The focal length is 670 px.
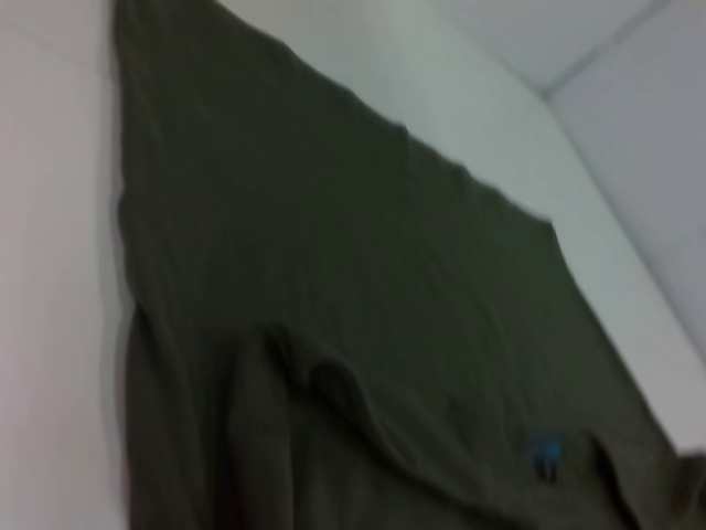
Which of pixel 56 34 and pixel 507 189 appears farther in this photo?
pixel 507 189

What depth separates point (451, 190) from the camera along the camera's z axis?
1.905 ft

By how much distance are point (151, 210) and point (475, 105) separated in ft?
1.985

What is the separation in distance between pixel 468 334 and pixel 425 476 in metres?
0.142

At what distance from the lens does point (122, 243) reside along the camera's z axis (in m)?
0.271

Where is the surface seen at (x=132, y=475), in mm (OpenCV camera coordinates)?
(-67, 65, 215)

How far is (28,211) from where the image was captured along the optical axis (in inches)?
9.70

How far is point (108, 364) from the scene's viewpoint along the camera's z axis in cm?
23.4

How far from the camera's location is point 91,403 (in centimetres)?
22.1

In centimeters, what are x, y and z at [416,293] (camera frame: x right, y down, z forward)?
(4.5, 1.5, 42.3)

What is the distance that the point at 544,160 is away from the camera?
0.904 m

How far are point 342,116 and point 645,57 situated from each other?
0.747 meters

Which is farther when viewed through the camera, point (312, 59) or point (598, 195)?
point (598, 195)

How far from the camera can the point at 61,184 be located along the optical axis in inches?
10.44

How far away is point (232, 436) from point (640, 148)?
3.093ft

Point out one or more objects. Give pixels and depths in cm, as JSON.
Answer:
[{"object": "shirt", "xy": [332, 277], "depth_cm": 36.4}]

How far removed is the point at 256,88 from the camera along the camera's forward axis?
429 millimetres

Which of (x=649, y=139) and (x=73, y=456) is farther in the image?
(x=649, y=139)
